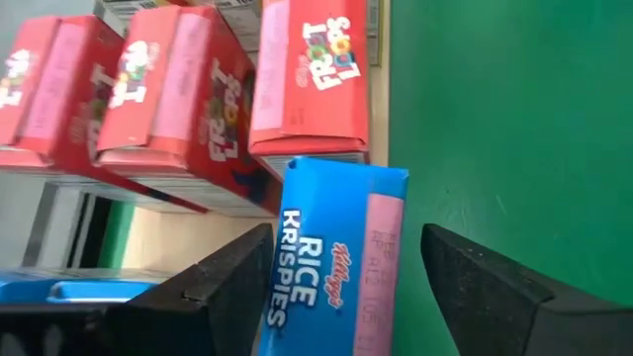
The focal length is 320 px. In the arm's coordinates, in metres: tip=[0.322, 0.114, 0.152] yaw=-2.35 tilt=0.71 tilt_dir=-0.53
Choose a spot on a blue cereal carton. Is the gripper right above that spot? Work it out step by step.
Blue cereal carton: pixel (337, 250)
Going straight down, the gripper lands at: (348, 237)
Gap right in the picture ~ -0.001 m
Gap up in the picture ~ -0.007 m
Picture right, in the arm's axes = (cos(yaw), sin(yaw)) = (cos(-2.35), sin(-2.35)) = (-0.703, -0.711)
Picture up, in the arm's axes = (-sin(yaw), cos(yaw)) = (0.711, -0.703)
Move = gap right * picture right + gap up * picture up = -0.001 * (-0.703, -0.711) + (-0.007) * (0.711, -0.703) = (-0.004, 0.006) m
Goal = tip + move = (0.322, 0.114) + (-0.004, 0.006) = (0.318, 0.120) m
Distance to move = sqrt((-0.004)**2 + 0.006**2) = 0.007 m
Lined up (within 0.02 m)? 0.007 < 0.02, so yes
